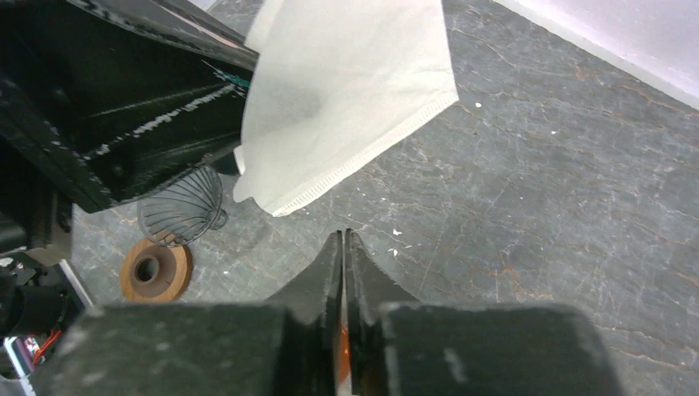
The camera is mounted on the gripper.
Quick one: depth of the point at (x=389, y=255)? Report lengths in cm. Tell me briefly.
Answer:
Close to 43.6 cm.
Length of the straight line joining the point at (x=389, y=255) and the point at (x=301, y=102)? Report lengths in cm. Tell me briefly.
Answer:
approx 33.3 cm
depth of the point at (x=150, y=68)
Report lengths in cm. Tell me briefly.
Answer:
Roughly 10.0 cm from the viewpoint.
Pick the nearer of the point at (x=301, y=102) and the point at (x=83, y=244). Answer in a sentence.
Answer:
The point at (x=301, y=102) is in front.
The point at (x=189, y=127) is how far from the camera? Report lengths in cm. Tell me briefly.
Answer:
About 11.9 cm from the camera.
What's the straight distance from the point at (x=189, y=127) over to the point at (x=267, y=167)? Report lengths in cm. Tell me briefly.
Answer:
Around 3.1 cm.
Assess if the point at (x=267, y=167) is at a larger distance from the camera than the point at (x=640, y=54).
Answer:
No
Kindly provide the distance between the point at (x=83, y=244) and the point at (x=150, y=68). Report lengths in cm. Answer in a sentence.
Answer:
It's about 54.4 cm.
